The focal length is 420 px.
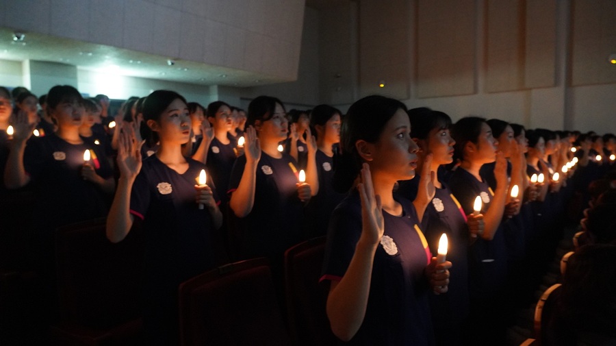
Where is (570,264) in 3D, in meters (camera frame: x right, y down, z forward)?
(0.80, 0.28, 1.29)

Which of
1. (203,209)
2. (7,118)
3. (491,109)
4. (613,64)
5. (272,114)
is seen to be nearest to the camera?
(203,209)

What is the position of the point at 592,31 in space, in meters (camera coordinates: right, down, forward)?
(6.61, -3.28, 9.84)

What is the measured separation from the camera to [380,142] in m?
1.34

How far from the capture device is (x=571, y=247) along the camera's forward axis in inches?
167

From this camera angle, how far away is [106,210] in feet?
9.38

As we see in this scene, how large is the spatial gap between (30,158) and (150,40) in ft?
17.9

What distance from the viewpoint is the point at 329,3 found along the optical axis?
14.3 metres

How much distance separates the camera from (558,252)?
420 centimetres

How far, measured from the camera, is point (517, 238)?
2.78 m

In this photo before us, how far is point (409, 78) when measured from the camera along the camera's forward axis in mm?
12781

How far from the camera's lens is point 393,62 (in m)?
13.1

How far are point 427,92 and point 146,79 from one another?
7.84m

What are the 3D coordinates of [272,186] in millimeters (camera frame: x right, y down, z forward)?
(-211, 78, 2539)

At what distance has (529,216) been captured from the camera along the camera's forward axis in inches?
134

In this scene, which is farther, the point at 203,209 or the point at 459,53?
the point at 459,53

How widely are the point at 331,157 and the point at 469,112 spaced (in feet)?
30.9

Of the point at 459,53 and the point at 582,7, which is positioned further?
the point at 459,53

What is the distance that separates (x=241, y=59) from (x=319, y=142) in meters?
6.55

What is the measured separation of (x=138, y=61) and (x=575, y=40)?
391 inches

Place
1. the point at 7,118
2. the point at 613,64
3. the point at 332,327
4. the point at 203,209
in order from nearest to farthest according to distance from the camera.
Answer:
the point at 332,327, the point at 203,209, the point at 7,118, the point at 613,64

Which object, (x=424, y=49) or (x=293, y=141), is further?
(x=424, y=49)

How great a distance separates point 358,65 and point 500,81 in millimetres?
4697
